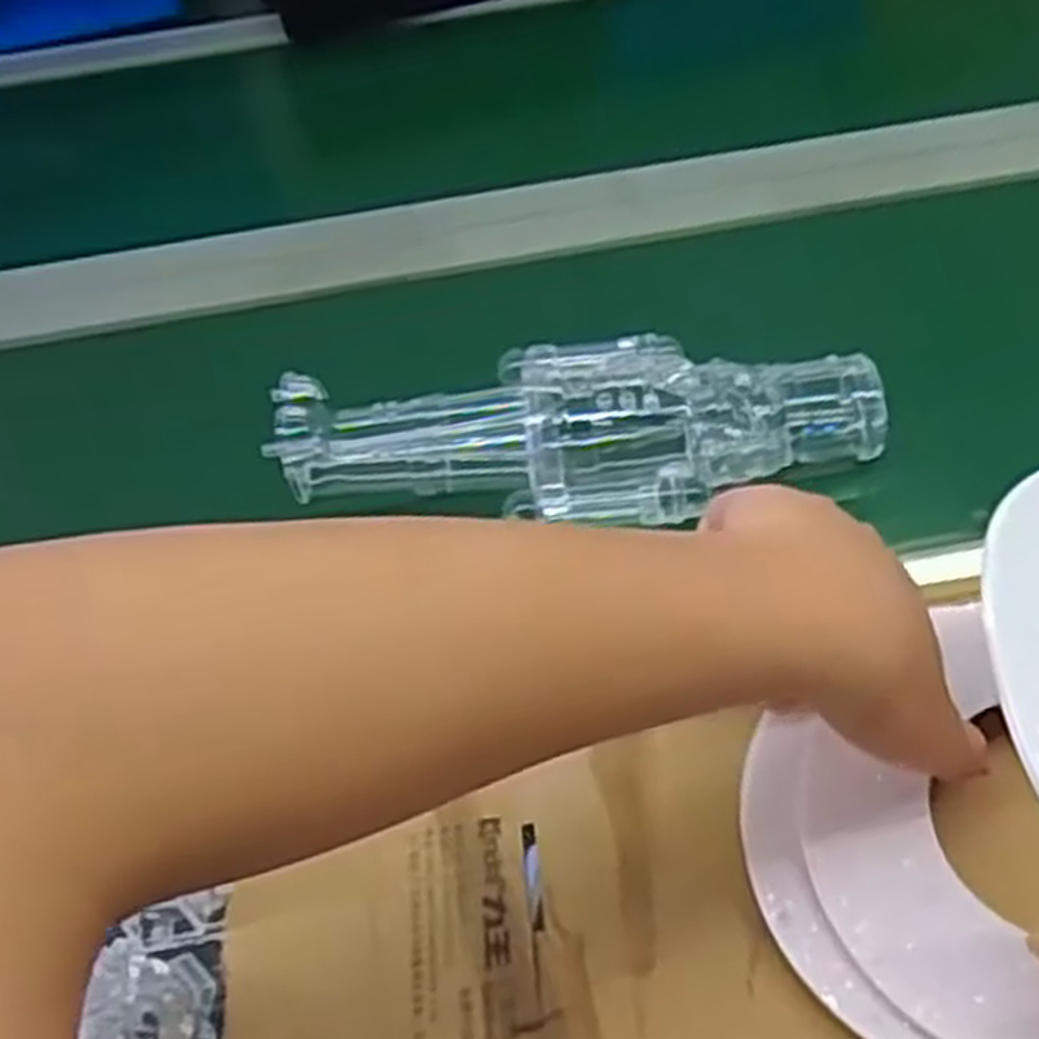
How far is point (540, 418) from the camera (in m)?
0.57
